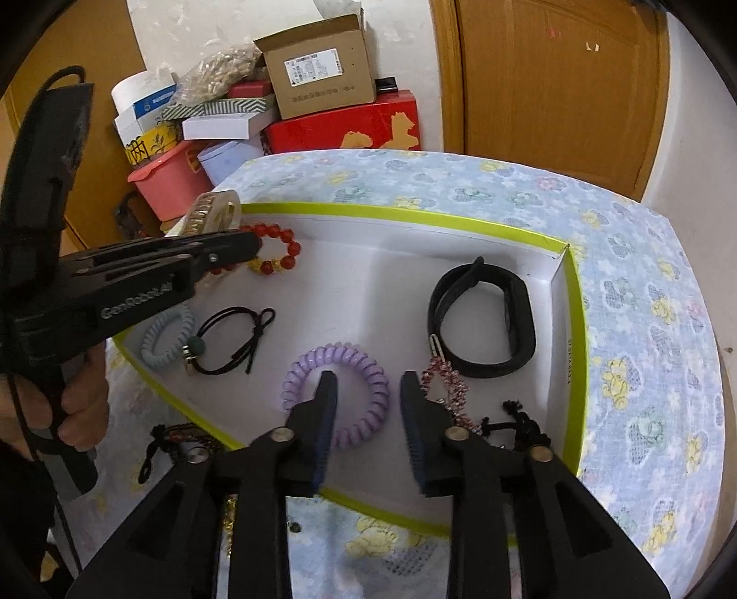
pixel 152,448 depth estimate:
0.118 m
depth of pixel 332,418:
0.099 m
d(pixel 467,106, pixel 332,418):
0.877 m
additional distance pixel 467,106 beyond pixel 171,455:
0.511 m
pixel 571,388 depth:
0.094 m
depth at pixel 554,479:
0.052 m
